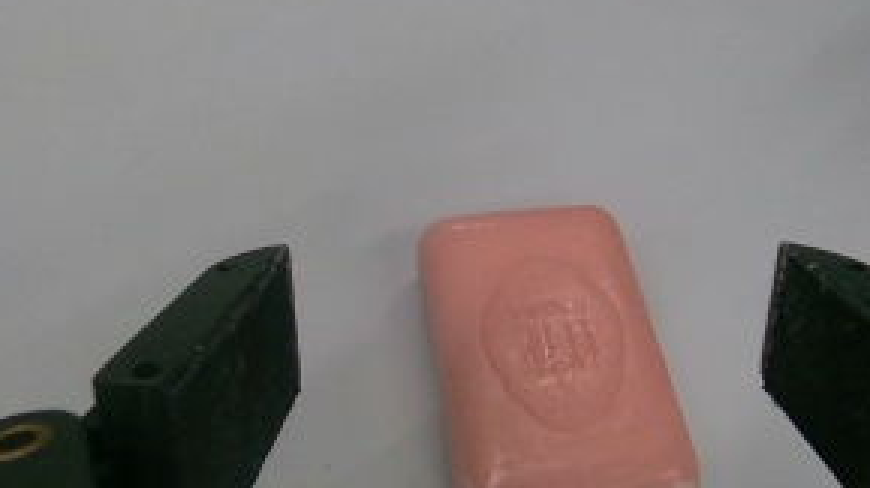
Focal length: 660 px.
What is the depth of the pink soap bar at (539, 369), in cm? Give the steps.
Actual span ≈ 5.2 cm
Opposite edges: (441, 386), (660, 350)
Span in pixels = sqrt((660 - 441)^2 + (386 - 350)^2) = 222 px
Distance from the camera = focal length * actual span / span in pixels = 660 * 5.2 / 222 = 15.5 cm
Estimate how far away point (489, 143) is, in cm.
21.6
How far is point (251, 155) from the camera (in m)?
0.206
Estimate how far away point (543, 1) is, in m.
0.254
